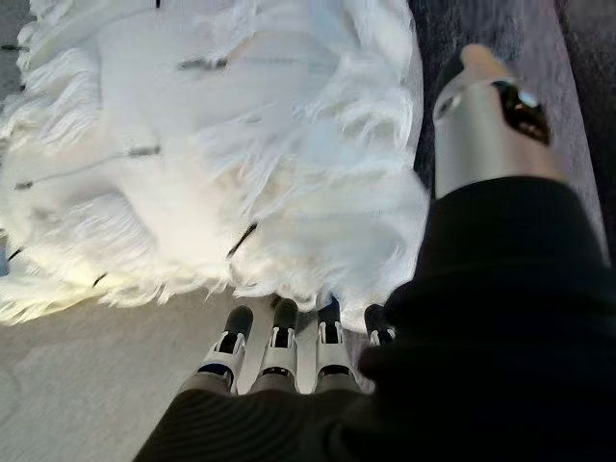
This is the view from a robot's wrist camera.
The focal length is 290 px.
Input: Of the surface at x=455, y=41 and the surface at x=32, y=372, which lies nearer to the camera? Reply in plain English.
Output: The closer one is the surface at x=455, y=41.
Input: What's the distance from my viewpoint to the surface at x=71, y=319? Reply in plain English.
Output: Looks like 29.7 cm.
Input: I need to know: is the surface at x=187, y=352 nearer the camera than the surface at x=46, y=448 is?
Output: nope
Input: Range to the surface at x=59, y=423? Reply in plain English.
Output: It's roughly 27.9 cm from the lens.
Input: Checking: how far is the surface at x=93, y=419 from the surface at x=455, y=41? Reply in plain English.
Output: My estimate is 45.2 cm.
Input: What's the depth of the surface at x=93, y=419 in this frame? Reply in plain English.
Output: That's 29.7 cm.
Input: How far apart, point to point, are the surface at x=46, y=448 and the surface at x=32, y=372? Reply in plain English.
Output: About 7.2 cm apart.
